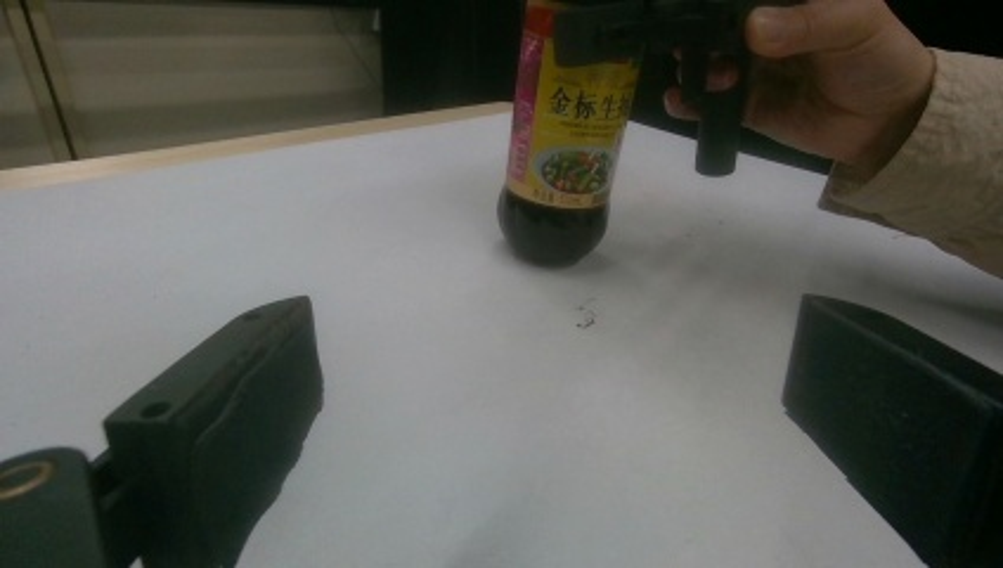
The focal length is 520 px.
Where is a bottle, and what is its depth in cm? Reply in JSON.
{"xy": [573, 100], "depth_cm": 24.8}
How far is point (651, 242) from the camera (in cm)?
34.7
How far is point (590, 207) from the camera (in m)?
0.285
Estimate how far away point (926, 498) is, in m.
0.063
